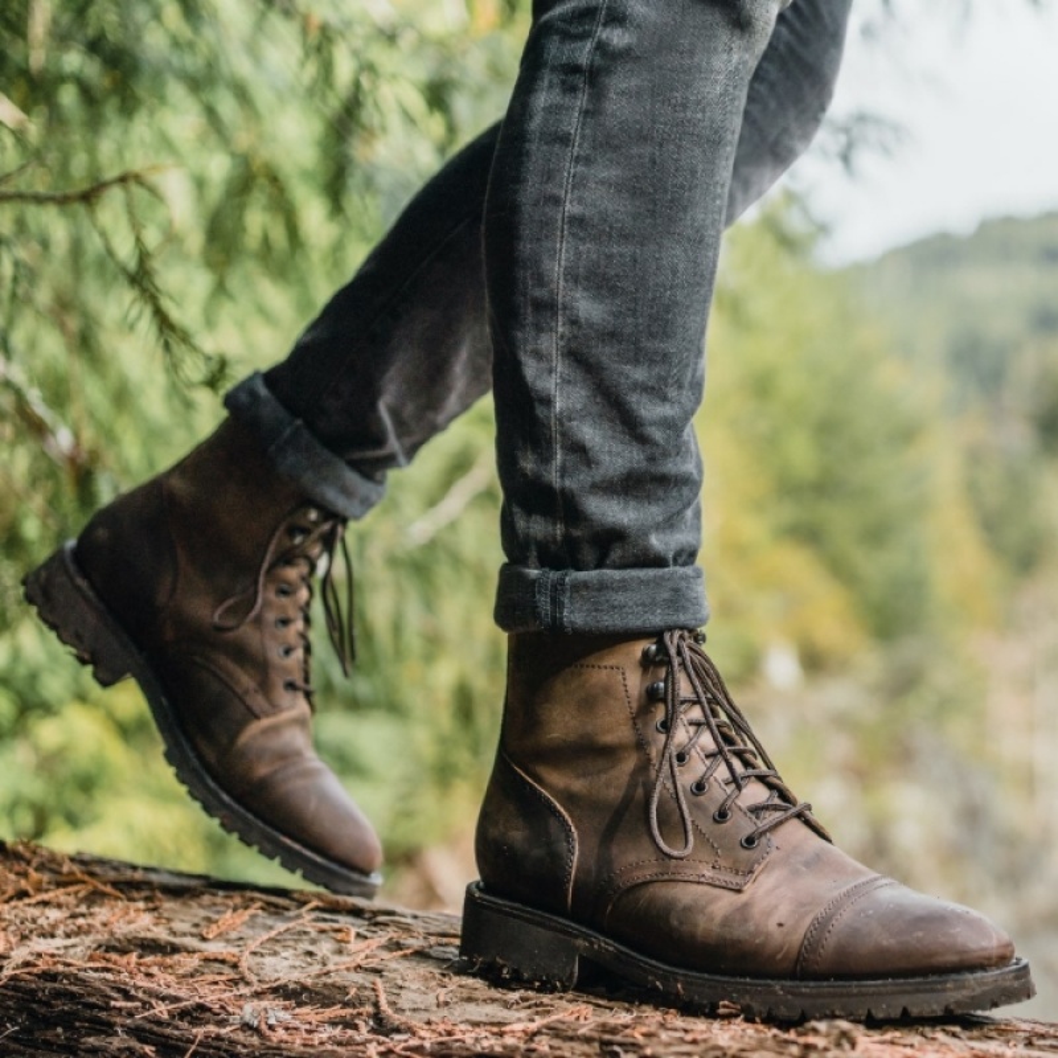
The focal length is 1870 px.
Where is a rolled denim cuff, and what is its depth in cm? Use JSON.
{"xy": [601, 599], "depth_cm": 99.4}
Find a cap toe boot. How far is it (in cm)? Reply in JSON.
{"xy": [220, 643], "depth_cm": 120.0}
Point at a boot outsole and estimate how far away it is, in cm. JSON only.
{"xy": [706, 993], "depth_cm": 97.6}
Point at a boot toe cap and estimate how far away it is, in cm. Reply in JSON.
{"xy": [898, 936], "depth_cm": 94.1}
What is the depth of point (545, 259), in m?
0.988
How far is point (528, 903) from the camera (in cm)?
103.7
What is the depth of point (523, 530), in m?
1.013
